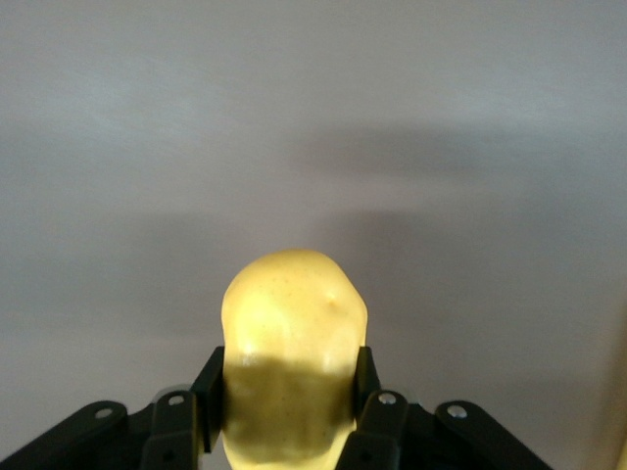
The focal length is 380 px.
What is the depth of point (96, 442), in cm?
9.8
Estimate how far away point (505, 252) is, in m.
0.27
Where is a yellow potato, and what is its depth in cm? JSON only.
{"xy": [295, 315], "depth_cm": 13.2}
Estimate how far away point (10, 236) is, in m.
0.26
